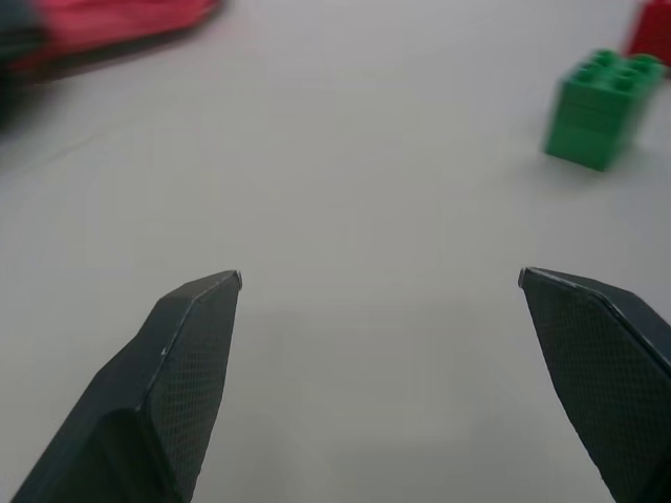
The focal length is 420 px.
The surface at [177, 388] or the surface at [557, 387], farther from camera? the surface at [557, 387]
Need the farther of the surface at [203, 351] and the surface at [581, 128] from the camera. the surface at [581, 128]
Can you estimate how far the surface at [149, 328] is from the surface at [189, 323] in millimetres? approx. 6 millimetres
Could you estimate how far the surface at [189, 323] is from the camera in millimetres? approx. 70 millimetres
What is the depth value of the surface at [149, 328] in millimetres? approx. 67 millimetres
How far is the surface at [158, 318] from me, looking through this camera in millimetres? approx. 69 millimetres
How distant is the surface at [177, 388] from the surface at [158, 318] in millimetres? approx. 12 millimetres
